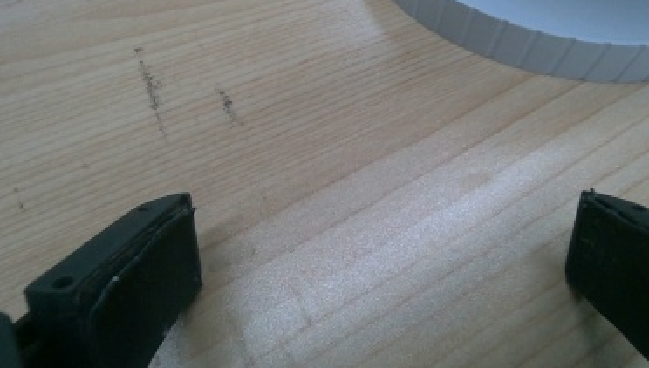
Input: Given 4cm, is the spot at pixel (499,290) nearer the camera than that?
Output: nope
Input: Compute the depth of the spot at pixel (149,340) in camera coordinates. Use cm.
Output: 7.0cm
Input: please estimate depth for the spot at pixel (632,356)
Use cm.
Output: 8.1cm
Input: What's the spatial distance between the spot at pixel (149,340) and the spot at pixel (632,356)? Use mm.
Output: 103mm
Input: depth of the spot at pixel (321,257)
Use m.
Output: 0.104m
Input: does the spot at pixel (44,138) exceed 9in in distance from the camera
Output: nope
